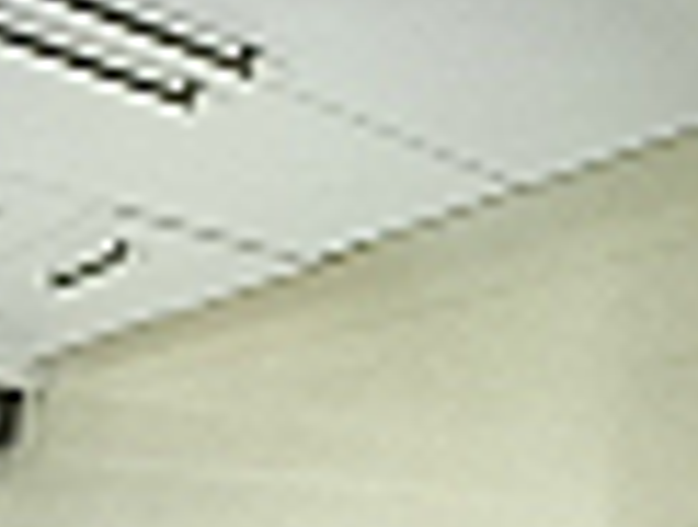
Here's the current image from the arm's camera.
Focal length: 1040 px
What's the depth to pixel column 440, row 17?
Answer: approx. 3.2 feet
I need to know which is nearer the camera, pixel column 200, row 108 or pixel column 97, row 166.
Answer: pixel column 200, row 108
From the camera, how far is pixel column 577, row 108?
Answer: approx. 3.7 feet
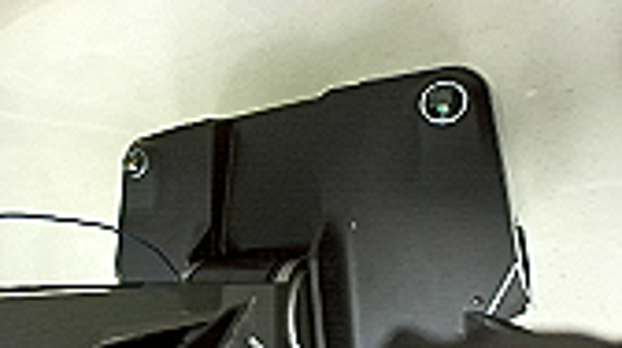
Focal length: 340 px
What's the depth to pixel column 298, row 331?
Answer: approx. 1.2 feet
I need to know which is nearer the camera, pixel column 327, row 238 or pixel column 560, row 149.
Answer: pixel column 327, row 238
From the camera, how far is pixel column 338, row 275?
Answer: approx. 1.4 feet
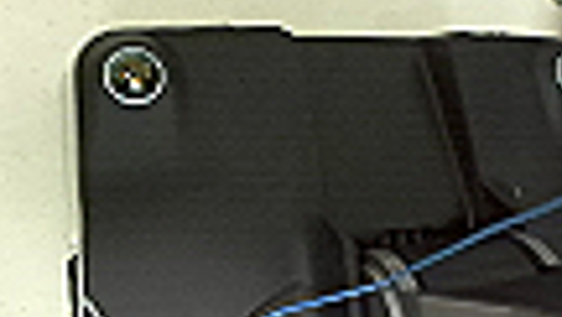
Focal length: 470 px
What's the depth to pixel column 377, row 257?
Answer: approx. 1.3 feet
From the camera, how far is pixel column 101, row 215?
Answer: approx. 1.4 feet
